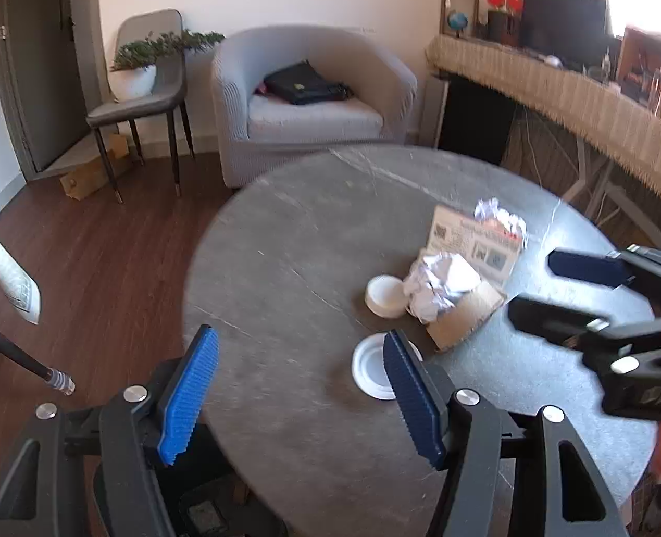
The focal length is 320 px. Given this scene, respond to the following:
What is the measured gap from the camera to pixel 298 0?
1.11 metres

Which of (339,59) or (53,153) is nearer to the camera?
(339,59)

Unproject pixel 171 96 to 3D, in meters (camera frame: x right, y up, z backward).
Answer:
(-0.603, 0.663, -0.991)

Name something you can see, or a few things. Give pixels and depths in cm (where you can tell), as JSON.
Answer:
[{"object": "grey armchair", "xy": [310, 96], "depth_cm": 107.7}, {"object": "flattened printed carton", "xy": [473, 248], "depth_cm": 23.2}, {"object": "fringed shelf", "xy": [588, 103]}, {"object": "potted plant", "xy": [135, 70], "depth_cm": 90.9}, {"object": "round grey table", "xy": [302, 244], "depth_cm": 26.1}]

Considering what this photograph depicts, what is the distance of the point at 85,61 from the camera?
159.0cm

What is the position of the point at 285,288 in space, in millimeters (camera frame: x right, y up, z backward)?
(-32, -14, -225)

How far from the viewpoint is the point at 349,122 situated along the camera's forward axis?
1.01 meters

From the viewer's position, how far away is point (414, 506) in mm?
123

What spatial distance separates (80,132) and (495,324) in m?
2.93

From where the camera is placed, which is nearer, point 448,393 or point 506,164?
point 448,393

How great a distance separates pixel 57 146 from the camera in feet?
5.22

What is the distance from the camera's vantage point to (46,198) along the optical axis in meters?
1.22

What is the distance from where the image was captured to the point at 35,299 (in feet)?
1.28

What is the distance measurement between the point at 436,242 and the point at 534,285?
0.10 metres

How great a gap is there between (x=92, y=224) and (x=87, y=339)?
2.064 ft

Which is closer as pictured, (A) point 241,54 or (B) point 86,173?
(A) point 241,54

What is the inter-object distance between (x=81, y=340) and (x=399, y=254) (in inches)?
35.63

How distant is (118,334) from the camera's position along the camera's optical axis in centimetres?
73.5
